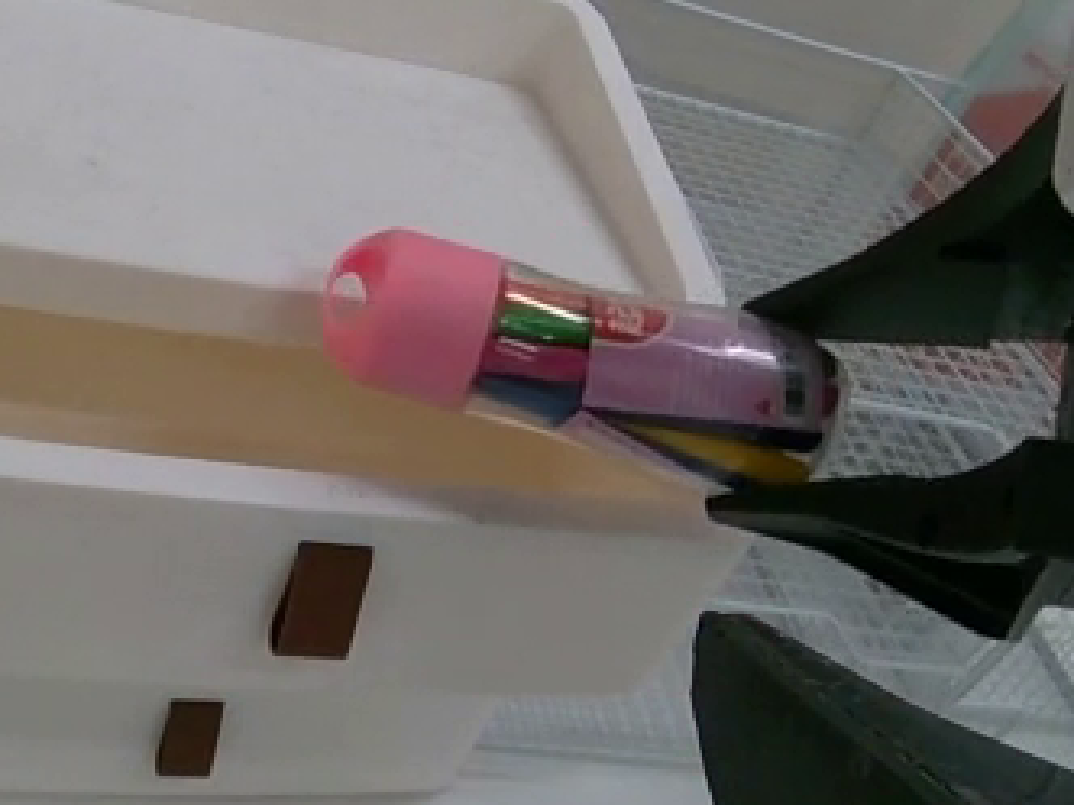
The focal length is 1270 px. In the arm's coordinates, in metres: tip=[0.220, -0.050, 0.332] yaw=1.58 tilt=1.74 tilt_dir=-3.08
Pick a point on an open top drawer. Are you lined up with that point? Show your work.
Open top drawer: pixel (121, 373)
Spot straight below the gripper: below the picture
Gap right in the picture ≈ -0.030 m
Gap up in the picture ≈ 0.202 m
Picture right, in the arm's axes = (cos(yaw), sin(yaw)) = (cos(1.58), sin(1.58)) = (-0.009, 1.000)
Picture up, in the arm's axes = (-sin(yaw), cos(yaw)) = (-1.000, -0.009)
Move = gap right × picture right + gap up × picture up = -0.030 × (-0.009, 1.000) + 0.202 × (-1.000, -0.009) = (-0.202, -0.032) m
Goal = tip + move = (0.220, -0.050) + (-0.202, -0.032) = (0.018, -0.082) m
Length of the move = √((-0.202)² + (-0.032)²) = 0.205 m
Lined up (within 0.02 m)? 0.205 ≥ 0.02, so no
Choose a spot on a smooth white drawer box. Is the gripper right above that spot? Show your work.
Smooth white drawer box: pixel (189, 98)
Spot straight below the gripper: below the picture
Gap right in the picture ≈ -0.028 m
Gap up in the picture ≈ 0.305 m
Picture right, in the arm's axes = (cos(yaw), sin(yaw)) = (cos(1.58), sin(1.58)) = (-0.009, 1.000)
Picture up, in the arm's axes = (-sin(yaw), cos(yaw)) = (-1.000, -0.009)
Move = gap right × picture right + gap up × picture up = -0.028 × (-0.009, 1.000) + 0.305 × (-1.000, -0.009) = (-0.305, -0.031) m
Goal = tip + move = (0.220, -0.050) + (-0.305, -0.031) = (-0.085, -0.081) m
Length of the move = √((-0.305)² + (-0.031)²) = 0.307 m
Lined up (within 0.02 m)? 0.307 ≥ 0.02, so no
